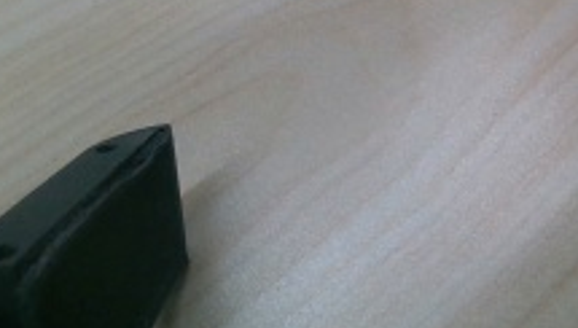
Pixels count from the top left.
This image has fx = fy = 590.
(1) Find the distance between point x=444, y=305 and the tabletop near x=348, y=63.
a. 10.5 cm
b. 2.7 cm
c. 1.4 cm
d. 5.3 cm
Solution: d.
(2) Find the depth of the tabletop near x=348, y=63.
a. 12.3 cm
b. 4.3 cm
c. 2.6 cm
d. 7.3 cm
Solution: a.
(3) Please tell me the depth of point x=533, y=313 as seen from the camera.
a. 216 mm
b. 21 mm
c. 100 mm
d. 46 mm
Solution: c.
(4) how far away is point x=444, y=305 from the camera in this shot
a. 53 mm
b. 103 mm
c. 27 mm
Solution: b.
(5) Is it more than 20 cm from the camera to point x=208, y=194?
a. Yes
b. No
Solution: b.
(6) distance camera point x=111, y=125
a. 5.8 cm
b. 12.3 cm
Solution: b.
